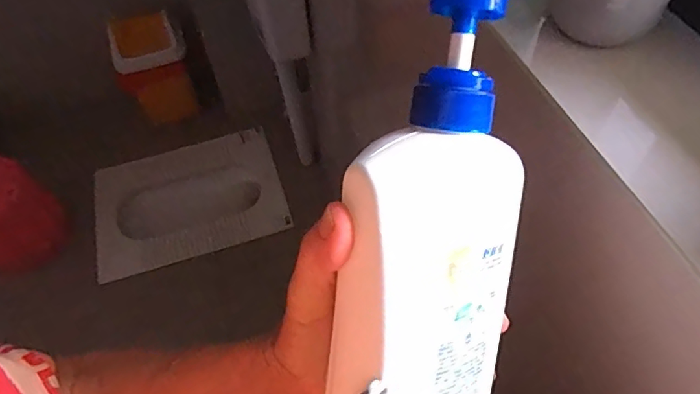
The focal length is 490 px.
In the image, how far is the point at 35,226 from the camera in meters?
1.396

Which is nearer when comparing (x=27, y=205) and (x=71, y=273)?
(x=27, y=205)

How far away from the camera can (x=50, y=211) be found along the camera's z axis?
136.6cm

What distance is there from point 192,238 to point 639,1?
1400 millimetres

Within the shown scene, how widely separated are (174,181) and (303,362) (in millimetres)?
1490

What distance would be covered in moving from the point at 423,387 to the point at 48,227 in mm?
1503

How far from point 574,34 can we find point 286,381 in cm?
30.1

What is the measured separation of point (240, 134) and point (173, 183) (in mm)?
277

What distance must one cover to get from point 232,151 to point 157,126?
373 millimetres

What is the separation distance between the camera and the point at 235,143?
1706 millimetres

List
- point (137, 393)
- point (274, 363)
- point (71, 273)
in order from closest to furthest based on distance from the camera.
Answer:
point (274, 363) → point (137, 393) → point (71, 273)

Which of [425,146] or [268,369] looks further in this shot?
[268,369]

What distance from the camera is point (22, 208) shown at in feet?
4.288

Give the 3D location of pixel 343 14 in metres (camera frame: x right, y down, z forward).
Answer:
(-0.015, -0.432, 1.170)

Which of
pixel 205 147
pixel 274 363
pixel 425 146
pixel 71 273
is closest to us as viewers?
pixel 425 146

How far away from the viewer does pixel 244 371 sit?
262 millimetres

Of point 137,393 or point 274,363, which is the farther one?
point 137,393

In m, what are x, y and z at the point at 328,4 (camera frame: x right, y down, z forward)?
(-0.050, -0.445, 1.144)

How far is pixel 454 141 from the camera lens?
21.1cm

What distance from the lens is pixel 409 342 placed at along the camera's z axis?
0.206 metres

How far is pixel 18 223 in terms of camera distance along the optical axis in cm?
136.0

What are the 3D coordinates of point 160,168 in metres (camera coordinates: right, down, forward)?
(-0.623, -0.095, 1.625)

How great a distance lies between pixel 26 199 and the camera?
130.0cm
